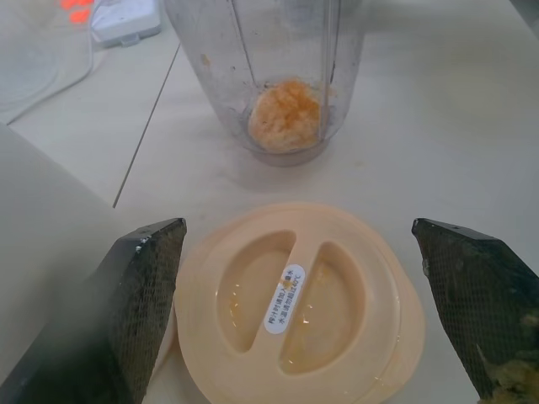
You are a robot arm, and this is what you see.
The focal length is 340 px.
Before I do anything, I need to know how wide the small white sticker is.
0.5 in
From end to end, how long is the small white sticker?
Options: 1.5 in | 2.3 in
1.5 in
